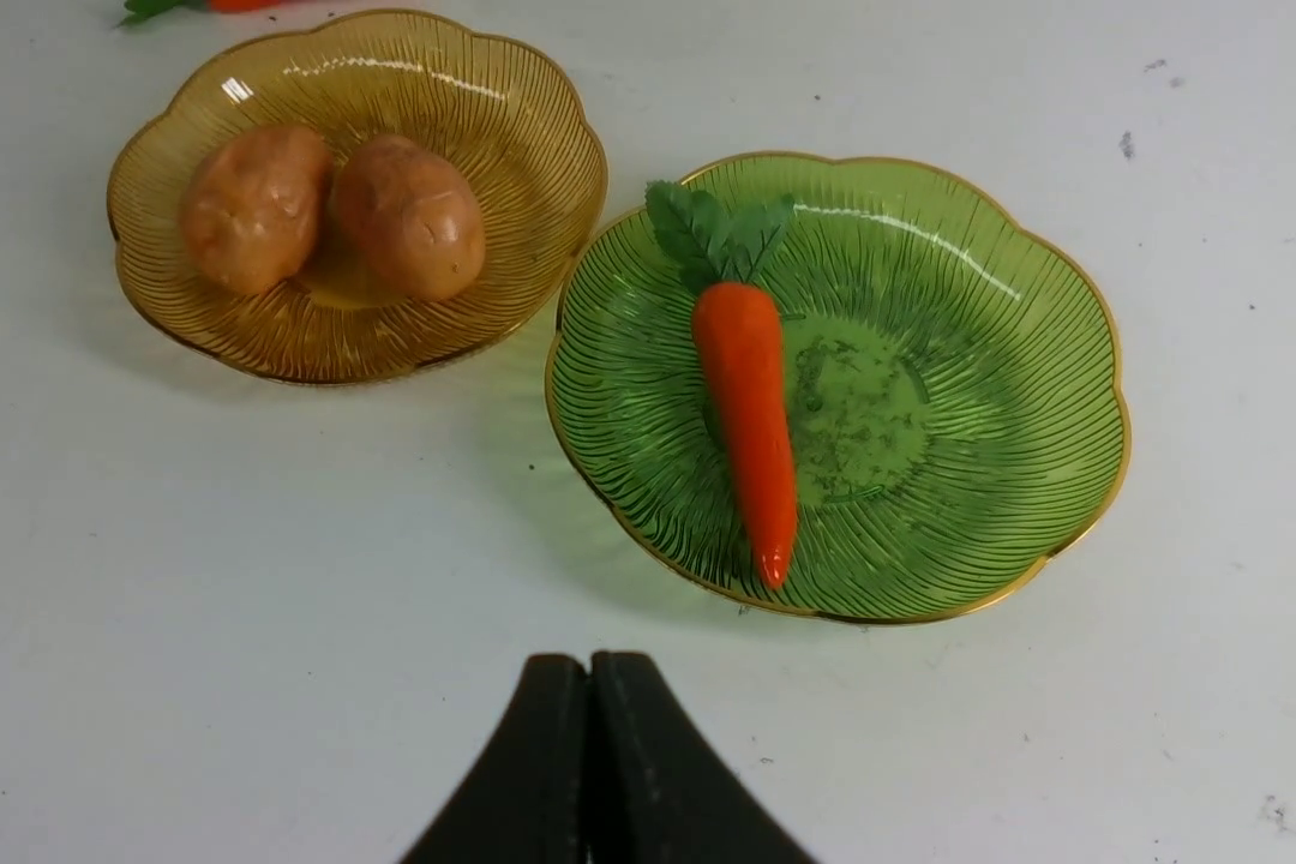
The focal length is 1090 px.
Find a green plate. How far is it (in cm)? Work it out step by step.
Position in the image: (1031, 360)
Opposite edges: (546, 371), (1125, 405)
Span in the image = √((1125 - 546)² + (405 - 371)²) = 580 px
True span ≈ 24.6 cm
Distance = focal length × true span / span in the image = 1090 × 24.6 / 580 = 46.2 cm
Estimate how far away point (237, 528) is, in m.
0.499
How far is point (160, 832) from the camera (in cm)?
43.3
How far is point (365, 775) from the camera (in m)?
0.439
